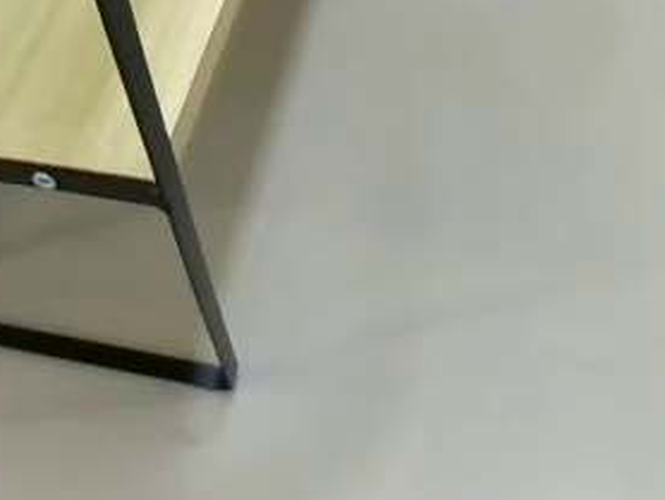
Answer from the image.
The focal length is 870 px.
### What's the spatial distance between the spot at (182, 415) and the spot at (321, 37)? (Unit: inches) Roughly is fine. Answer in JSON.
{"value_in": 9}

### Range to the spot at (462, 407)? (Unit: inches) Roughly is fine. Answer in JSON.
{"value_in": 15}

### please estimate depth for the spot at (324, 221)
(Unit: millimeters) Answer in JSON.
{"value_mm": 416}

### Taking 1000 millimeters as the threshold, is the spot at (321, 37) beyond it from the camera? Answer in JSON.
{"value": false}

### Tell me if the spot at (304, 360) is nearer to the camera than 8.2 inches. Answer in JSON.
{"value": false}

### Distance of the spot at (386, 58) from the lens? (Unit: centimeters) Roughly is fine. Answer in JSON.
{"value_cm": 47}

